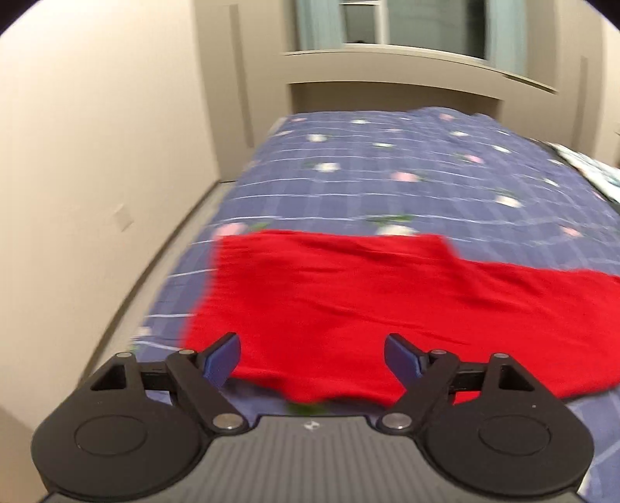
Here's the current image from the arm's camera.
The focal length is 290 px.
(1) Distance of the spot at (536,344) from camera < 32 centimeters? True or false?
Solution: true
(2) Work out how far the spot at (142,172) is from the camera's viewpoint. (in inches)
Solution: About 42.2 inches from the camera.
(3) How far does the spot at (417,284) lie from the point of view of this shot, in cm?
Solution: Close to 28.5 centimeters.
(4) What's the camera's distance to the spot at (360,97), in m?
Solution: It's roughly 1.595 meters from the lens.
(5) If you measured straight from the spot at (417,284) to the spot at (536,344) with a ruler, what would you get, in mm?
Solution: ~145 millimeters
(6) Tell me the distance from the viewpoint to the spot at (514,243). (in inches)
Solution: 14.2 inches, roughly.
